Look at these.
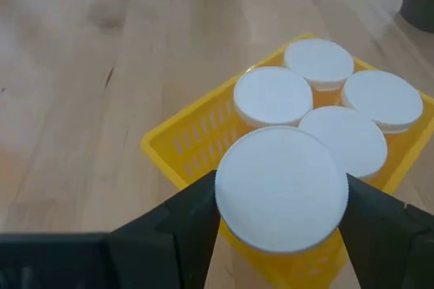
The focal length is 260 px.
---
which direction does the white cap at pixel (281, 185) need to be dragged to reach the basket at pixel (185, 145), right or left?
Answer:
Left
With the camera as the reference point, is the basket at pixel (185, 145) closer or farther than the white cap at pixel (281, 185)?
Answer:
Farther
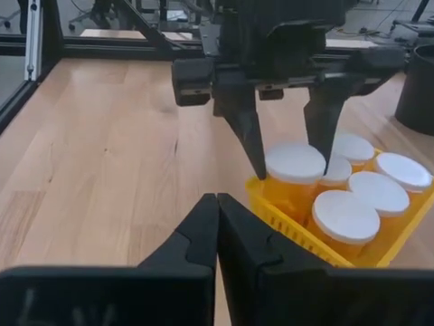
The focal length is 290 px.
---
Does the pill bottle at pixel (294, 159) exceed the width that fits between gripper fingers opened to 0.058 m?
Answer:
No
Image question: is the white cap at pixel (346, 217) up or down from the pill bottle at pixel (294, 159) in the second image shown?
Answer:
Down
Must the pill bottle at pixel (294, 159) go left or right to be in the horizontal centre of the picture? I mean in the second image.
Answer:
Left
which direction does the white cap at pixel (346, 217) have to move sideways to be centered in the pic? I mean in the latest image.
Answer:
Left
